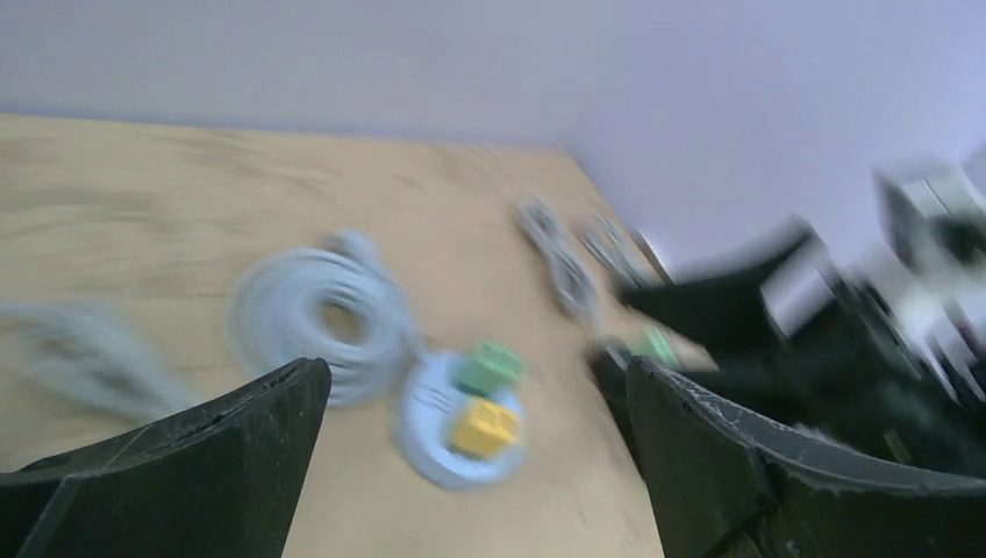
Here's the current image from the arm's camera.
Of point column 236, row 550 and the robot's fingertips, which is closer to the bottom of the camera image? point column 236, row 550
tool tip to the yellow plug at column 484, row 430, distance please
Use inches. 8.6 inches
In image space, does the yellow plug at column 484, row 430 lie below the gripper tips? yes
